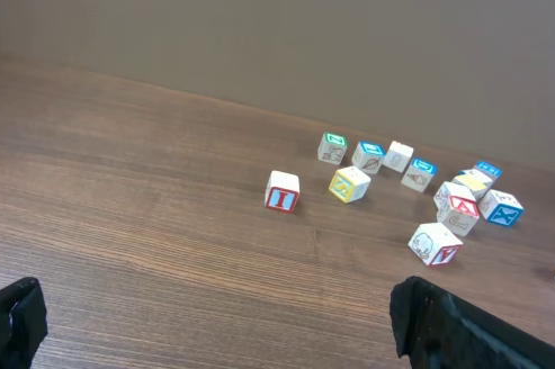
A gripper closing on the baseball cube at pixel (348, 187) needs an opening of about 0.04 m.
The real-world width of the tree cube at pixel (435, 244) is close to 0.04 m.
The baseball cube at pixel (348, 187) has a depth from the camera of 0.42 m.
